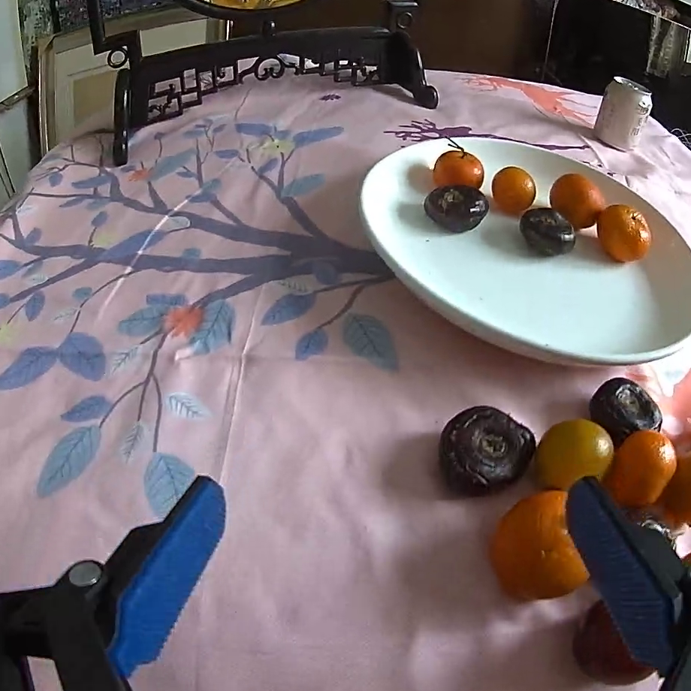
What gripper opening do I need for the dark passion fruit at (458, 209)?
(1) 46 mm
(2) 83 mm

1

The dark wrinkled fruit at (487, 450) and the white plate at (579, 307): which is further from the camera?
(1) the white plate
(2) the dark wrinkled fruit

1

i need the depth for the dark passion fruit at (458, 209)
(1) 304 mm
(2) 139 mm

1

